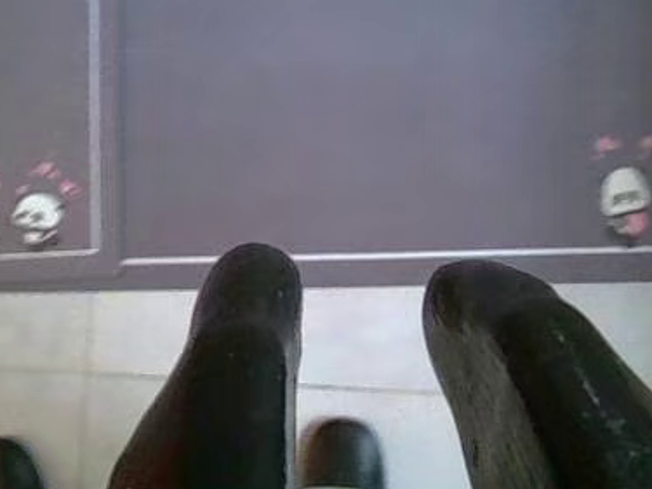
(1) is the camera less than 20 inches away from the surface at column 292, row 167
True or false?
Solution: false
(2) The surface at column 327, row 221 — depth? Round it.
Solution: 25 inches
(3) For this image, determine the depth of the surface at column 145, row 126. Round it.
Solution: 26 inches
